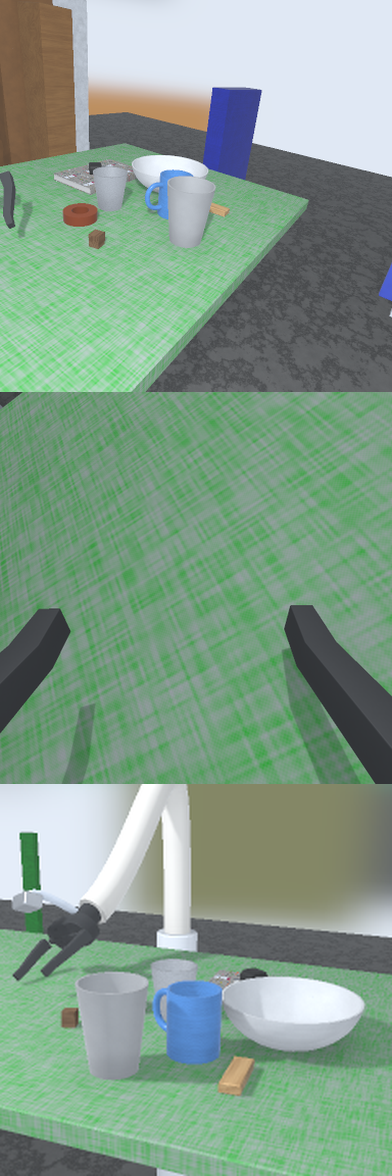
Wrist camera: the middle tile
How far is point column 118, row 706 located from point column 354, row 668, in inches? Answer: Roughly 4.2 inches.
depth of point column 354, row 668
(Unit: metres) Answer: About 0.081 metres from the camera.
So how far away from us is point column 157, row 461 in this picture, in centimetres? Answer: It's 18.3 centimetres away.
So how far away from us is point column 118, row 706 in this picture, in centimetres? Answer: 13.5 centimetres, roughly.
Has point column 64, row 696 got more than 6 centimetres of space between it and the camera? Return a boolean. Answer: True
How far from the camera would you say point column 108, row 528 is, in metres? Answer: Close to 0.177 metres.
